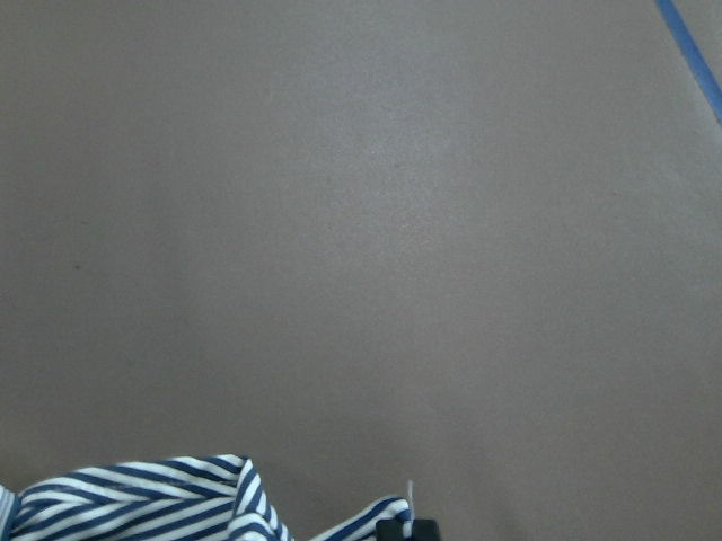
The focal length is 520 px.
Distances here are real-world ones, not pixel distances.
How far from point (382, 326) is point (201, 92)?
149 millimetres

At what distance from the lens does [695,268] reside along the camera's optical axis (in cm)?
24.4

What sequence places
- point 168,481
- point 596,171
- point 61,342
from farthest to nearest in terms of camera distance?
1. point 596,171
2. point 61,342
3. point 168,481

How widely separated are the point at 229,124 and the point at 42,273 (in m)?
0.109

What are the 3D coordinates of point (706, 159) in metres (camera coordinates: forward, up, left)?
(0.263, 0.055, -0.174)

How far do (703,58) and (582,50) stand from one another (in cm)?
6.7

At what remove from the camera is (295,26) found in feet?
0.916

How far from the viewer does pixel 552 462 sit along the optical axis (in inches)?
8.41

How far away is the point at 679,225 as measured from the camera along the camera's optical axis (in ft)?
0.823

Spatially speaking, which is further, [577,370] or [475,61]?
[475,61]

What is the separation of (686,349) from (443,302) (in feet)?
0.359

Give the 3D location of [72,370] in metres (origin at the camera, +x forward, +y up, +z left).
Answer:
(0.216, -0.042, 0.120)

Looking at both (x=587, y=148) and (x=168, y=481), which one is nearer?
(x=168, y=481)

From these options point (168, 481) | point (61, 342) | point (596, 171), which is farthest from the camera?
point (596, 171)

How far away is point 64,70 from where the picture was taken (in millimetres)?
264

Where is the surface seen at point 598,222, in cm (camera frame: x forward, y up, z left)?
(25.0, 2.2, -11.3)

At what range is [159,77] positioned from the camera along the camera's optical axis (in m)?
0.265

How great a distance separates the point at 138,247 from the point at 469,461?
0.171 metres

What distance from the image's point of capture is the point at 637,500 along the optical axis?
210mm

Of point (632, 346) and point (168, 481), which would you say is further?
point (632, 346)

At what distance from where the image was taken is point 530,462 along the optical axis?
8.40 inches

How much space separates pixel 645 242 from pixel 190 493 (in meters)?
0.228

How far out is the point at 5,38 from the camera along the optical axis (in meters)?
0.268
